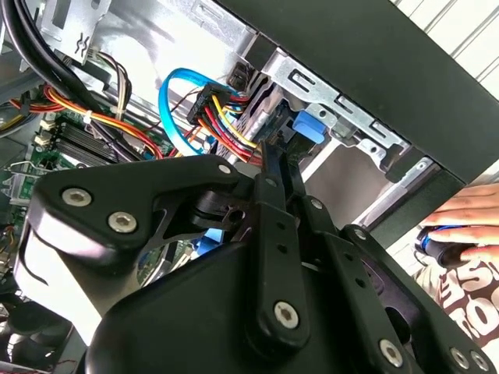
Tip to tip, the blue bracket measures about 1.7 centimetres.
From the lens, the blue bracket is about 15.3 centimetres away.
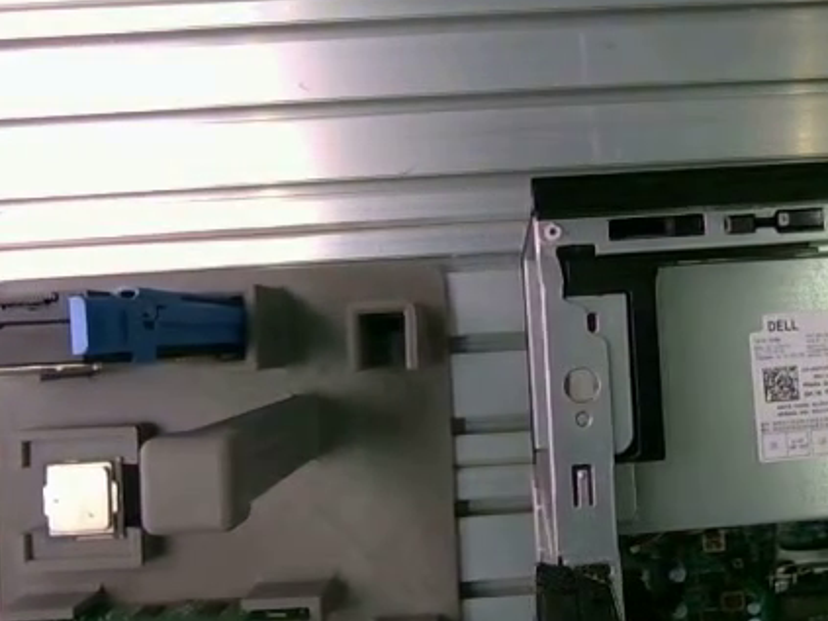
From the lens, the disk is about 23.9 centimetres away.
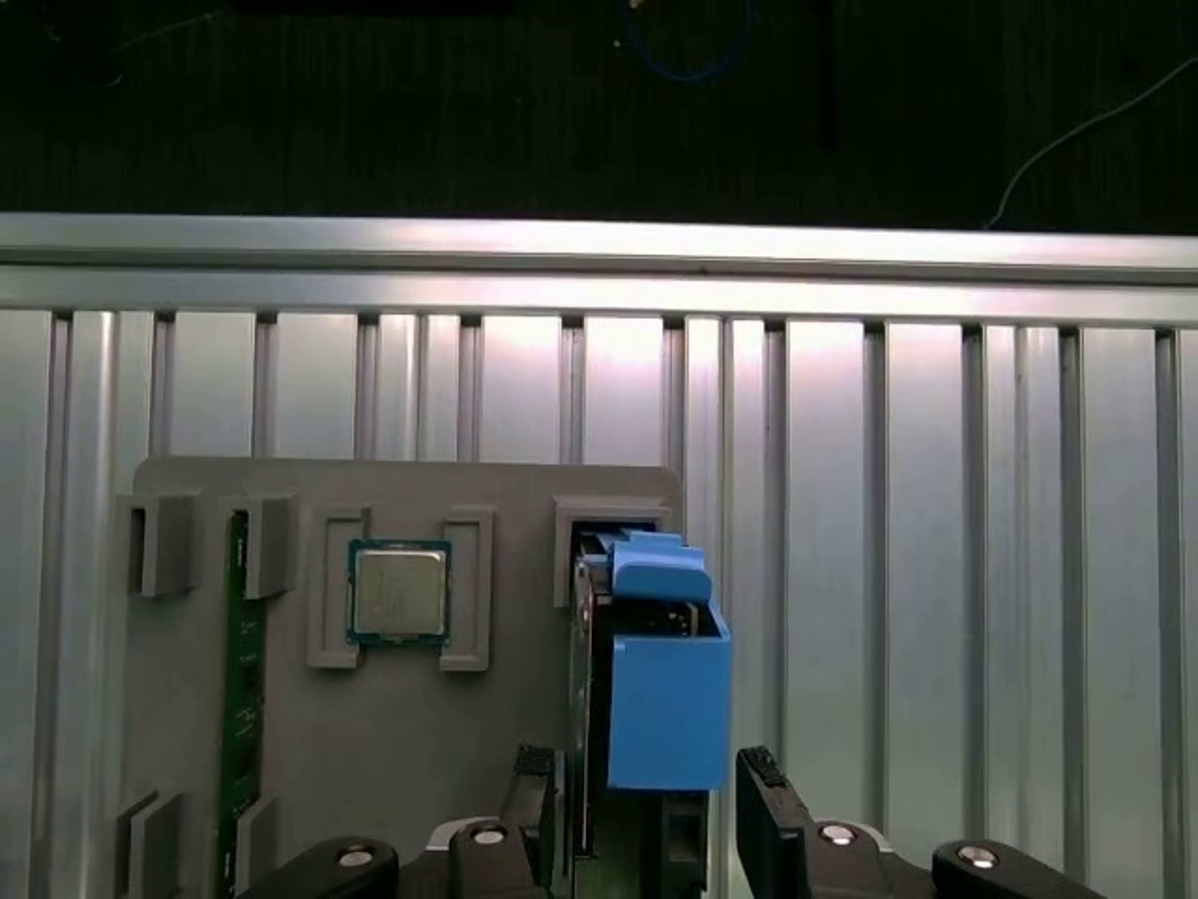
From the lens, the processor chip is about 26.2 centimetres away.
